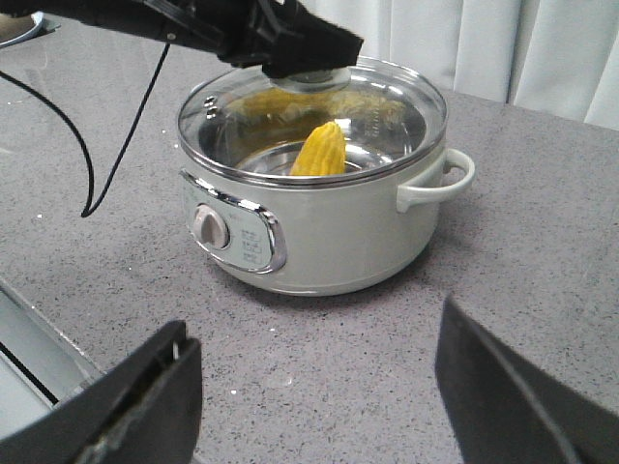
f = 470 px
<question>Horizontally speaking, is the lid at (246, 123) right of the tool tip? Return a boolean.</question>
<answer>False</answer>
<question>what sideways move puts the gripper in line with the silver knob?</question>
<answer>8.3 centimetres left.</answer>
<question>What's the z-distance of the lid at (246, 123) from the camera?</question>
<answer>Around 50.5 centimetres.</answer>
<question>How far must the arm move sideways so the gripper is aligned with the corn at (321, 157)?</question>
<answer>0.9 centimetres right.</answer>
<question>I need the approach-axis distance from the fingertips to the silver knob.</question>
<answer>Around 25.7 centimetres.</answer>
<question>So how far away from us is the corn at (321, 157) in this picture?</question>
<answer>Around 44.7 centimetres.</answer>
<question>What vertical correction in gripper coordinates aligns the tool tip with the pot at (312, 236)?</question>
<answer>6.8 centimetres down.</answer>
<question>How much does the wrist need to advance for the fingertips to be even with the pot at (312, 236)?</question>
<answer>Around 23.8 centimetres.</answer>
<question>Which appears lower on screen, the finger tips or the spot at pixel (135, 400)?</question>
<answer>The spot at pixel (135, 400).</answer>
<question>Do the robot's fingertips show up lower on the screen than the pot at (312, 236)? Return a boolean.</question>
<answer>True.</answer>
